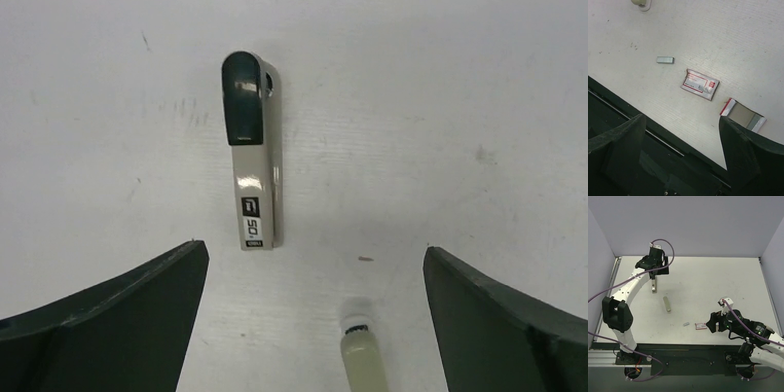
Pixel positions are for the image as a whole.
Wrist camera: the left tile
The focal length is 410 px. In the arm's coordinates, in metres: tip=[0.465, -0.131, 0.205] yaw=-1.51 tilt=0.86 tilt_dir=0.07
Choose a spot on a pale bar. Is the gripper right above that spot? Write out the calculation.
Pale bar: pixel (370, 383)
Spot straight below the gripper: (326, 222)
Error right in the image ~ 0.035 m
Error up in the image ~ -0.118 m
Image right, in the arm's axes = (cos(yaw), sin(yaw)) = (cos(-1.51), sin(-1.51)) = (0.061, -0.998)
Image up, in the arm's axes = (-sin(yaw), cos(yaw)) = (0.998, 0.061)
Move = error right * image right + error up * image up = 0.035 * (0.061, -0.998) + (-0.118) * (0.998, 0.061) = (-0.116, -0.042) m
Target = tip + move = (0.465, -0.131) + (-0.116, -0.042) = (0.349, -0.173) m
Length of the move = sqrt((-0.116)**2 + (-0.042)**2) = 0.123 m
Lined up (within 0.02 m)? 0.123 >= 0.02, so no
